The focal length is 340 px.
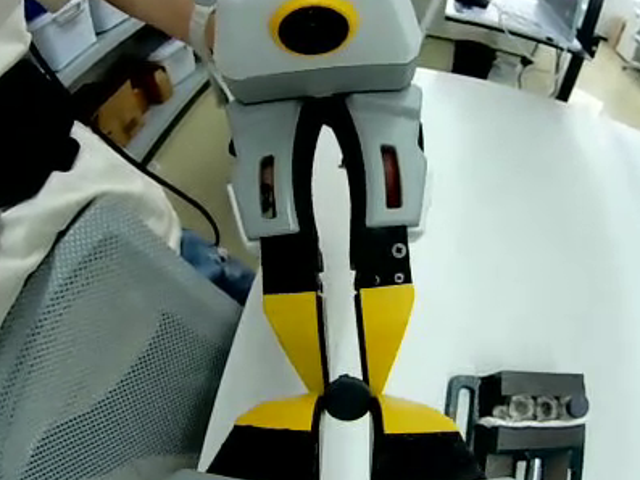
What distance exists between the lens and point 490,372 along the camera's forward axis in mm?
249

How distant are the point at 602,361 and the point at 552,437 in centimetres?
12.7

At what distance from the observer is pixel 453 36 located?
217.5 cm

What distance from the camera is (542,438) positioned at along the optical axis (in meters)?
0.175

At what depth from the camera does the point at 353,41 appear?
0.094 m

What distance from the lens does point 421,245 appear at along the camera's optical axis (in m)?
0.325

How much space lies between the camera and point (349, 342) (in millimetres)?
276

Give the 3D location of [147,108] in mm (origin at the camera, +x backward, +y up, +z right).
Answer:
(-1555, 690, -929)

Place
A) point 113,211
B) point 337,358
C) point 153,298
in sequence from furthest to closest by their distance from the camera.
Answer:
point 337,358 > point 153,298 > point 113,211

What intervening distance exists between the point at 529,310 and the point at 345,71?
282 millimetres

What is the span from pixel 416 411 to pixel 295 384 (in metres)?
0.185

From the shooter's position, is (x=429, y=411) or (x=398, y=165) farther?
(x=398, y=165)

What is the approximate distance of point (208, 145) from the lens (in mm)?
1588

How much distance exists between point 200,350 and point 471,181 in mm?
344

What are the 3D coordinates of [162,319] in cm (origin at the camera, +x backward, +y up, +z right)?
(-24.7, -6.4, -12.7)

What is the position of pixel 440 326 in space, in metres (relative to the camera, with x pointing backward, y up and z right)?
(-0.278, -0.076, 0.105)

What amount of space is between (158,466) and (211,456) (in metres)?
0.064

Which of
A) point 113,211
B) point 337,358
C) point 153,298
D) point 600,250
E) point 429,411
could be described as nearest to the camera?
point 429,411

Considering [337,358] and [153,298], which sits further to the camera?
[337,358]

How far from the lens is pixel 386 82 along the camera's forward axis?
0.122m

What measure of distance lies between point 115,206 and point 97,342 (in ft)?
0.323

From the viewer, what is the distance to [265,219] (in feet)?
0.424
